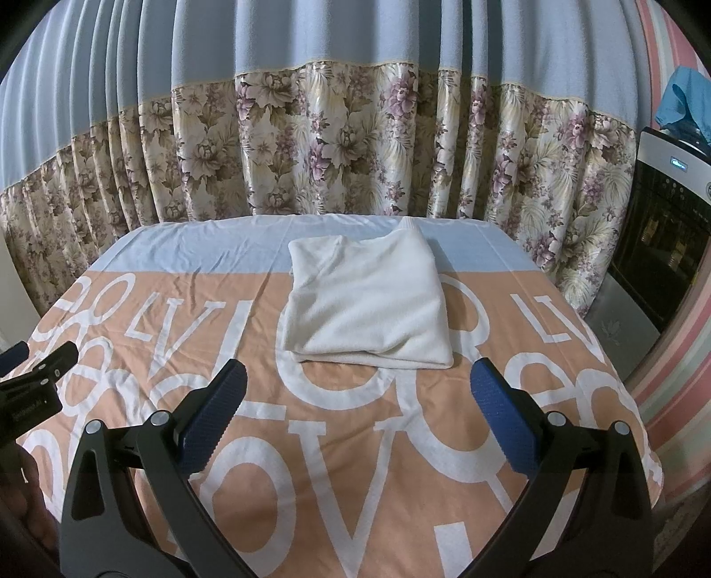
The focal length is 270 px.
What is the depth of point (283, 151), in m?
0.771
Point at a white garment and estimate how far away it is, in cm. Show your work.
Location: (364, 302)
Opposite edges: (290, 292), (442, 292)
Size in the image = 442 - 290 = 152 px
Actual size ≈ 18.2 cm
Depth = focal length × actual size / size in the image = 270 × 18.2 / 152 = 32.3 cm
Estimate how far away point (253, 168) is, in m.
0.741
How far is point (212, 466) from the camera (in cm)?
18.3
